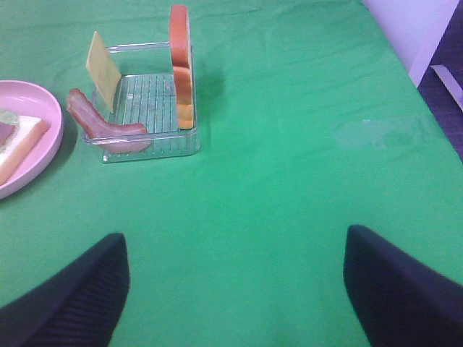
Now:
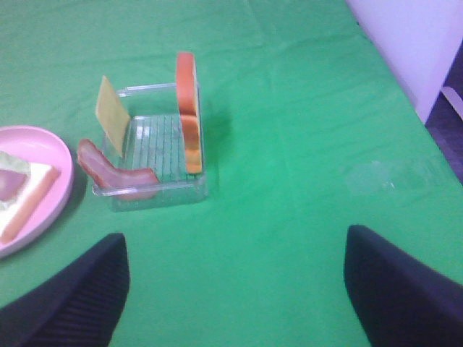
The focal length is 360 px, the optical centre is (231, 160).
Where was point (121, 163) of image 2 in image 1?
[111, 118]
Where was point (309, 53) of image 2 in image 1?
[304, 17]
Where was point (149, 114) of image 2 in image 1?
[141, 73]
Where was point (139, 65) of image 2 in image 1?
[132, 26]
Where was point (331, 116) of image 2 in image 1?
[324, 77]
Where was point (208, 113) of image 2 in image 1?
[201, 73]
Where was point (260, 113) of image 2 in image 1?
[253, 73]
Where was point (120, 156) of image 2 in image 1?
[111, 111]
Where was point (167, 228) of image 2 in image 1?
[158, 179]
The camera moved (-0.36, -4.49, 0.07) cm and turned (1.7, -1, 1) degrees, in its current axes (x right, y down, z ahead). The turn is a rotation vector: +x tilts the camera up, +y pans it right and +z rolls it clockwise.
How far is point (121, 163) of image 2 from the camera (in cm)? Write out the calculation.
Match in image 1: (111, 118)
Lens distortion: small
Corrected for the turn = (111, 118) rotated by (-1.7, 1, -1) degrees = (118, 131)
Shift in y = 131 − 163 = -32 px
Pixels from centre = 131 − 160 = -29 px
Depth = (focal length × move down − pixels from centre × move ahead) / shift = (360 × (-4.49) − (-29) × 0.07) / (-32) = (-1616.4 − (-2.03)) / (-32) = -1614.37 / (-32) = 50.4 cm
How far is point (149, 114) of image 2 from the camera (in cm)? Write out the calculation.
Match in image 1: (141, 73)
Lens distortion: small
Corrected for the turn = (141, 73) rotated by (-1.7, 1, -1) degrees = (147, 86)
Shift in y = 86 − 114 = -28 px
Pixels from centre = 86 − 160 = -74 px
Depth = (focal length × move down − pixels from centre × move ahead) / shift = (360 × (-4.49) − (-74) × 0.07) / (-28) = (-1616.4 − (-5.18)) / (-28) = -1611.22 / (-28) = 57.5 cm
